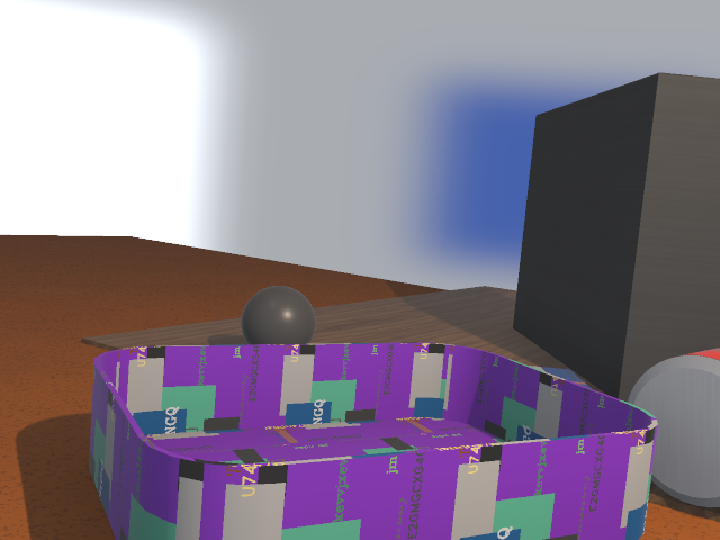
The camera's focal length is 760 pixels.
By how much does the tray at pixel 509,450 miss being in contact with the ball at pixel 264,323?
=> 3.9 in
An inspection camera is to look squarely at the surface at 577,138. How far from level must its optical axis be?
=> 0°
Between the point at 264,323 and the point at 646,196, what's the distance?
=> 8.4 in
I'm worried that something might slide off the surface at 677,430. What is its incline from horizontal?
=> 90°
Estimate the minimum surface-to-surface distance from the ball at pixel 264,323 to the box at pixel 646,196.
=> 6.5 in
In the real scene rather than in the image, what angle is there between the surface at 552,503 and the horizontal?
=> 90°
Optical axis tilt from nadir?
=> 84°
